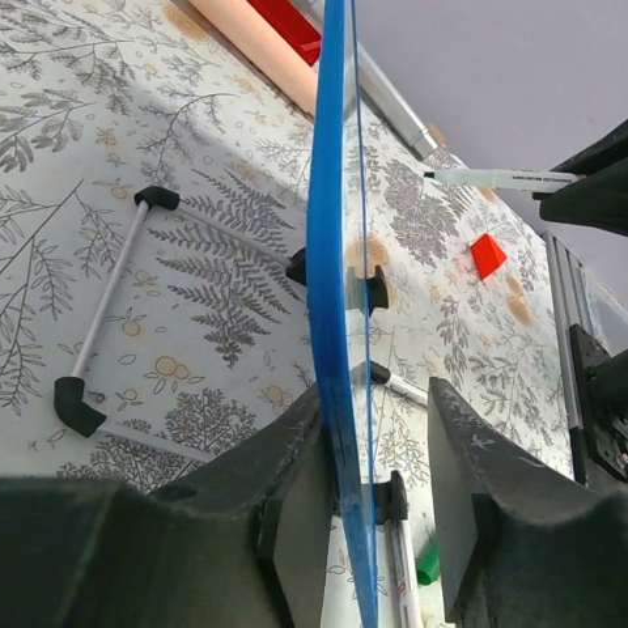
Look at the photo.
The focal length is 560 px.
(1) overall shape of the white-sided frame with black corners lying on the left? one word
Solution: Rectangle
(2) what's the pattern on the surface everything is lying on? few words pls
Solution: Botanical print with ferns and leaves
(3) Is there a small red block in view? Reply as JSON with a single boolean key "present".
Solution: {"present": true}
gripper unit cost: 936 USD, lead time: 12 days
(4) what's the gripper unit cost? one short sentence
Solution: The gripper unit cost is 936 USD.
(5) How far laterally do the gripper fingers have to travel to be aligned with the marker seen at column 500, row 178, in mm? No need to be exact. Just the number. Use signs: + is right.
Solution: 58
